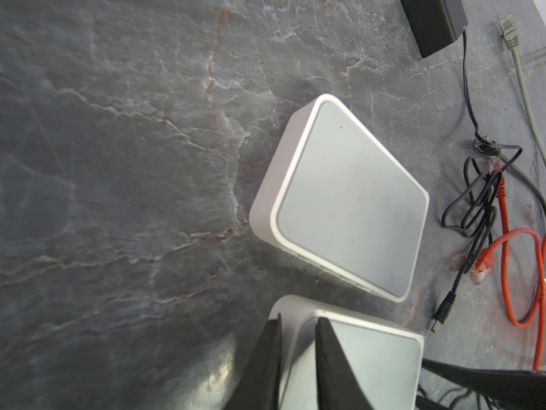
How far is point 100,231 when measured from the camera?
0.276 feet

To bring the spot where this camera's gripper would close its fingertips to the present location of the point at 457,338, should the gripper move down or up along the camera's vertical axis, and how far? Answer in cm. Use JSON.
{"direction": "down", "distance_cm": 6.8}

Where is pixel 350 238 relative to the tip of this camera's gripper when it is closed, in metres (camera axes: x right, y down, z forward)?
(0.030, -0.034, 0.014)

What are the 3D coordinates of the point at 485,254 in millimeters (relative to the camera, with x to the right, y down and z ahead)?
(208, 45, 207)

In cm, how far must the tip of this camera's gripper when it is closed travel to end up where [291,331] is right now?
0.1

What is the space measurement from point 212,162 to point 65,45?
0.056 m

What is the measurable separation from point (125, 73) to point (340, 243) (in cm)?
10.6

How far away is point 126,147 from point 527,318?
1.648 feet

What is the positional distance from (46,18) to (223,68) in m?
0.055

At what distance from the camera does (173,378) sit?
0.308ft

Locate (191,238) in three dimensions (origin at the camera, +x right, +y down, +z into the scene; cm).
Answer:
(-3.3, 1.3, 9.7)

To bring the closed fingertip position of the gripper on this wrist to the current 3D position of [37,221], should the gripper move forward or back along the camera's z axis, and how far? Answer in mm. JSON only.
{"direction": "back", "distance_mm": 17}

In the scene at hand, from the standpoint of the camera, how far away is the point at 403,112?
6.63 inches

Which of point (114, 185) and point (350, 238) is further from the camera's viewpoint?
point (350, 238)

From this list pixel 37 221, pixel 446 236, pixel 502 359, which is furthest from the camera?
pixel 502 359

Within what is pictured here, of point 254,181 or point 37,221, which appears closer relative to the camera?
point 37,221

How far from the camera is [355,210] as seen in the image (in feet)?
0.362

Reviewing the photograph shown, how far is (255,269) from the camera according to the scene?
11.0 cm

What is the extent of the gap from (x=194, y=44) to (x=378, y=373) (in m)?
0.169

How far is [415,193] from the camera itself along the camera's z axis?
13.5 cm

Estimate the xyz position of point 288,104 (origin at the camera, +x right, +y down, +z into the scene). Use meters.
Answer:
(0.008, -0.049, 0.119)

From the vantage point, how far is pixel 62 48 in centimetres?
8.0

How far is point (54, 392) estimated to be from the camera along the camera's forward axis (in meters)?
0.079

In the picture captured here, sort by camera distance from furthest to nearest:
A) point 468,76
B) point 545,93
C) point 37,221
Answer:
point 545,93, point 468,76, point 37,221

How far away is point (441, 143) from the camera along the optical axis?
19.6 cm

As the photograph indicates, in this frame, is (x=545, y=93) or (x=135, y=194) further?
(x=545, y=93)
